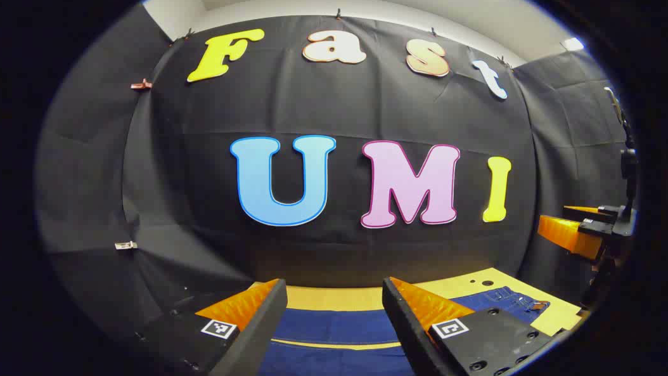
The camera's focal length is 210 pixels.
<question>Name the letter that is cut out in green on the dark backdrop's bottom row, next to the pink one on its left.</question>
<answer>That letter is yellow, an I.</answer>
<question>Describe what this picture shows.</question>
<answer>A fisheye view past two dark gripper fingers with orange parts shows a table with dark blue fabric on it, in front of a black cloth backdrop decorated with colourful cut-out letters.</answer>
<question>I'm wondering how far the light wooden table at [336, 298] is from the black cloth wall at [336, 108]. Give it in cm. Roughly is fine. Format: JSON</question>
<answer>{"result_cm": 77}</answer>
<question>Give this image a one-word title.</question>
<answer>Lettering</answer>
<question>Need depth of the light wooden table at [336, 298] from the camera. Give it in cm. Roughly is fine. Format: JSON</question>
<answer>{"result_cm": 68}</answer>
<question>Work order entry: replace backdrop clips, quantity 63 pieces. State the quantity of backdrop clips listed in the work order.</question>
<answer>The work order lists 63 pieces.</answer>
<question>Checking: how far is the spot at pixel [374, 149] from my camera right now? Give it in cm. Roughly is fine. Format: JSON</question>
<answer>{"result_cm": 61}</answer>
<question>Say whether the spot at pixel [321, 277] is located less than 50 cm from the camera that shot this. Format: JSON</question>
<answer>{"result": false}</answer>
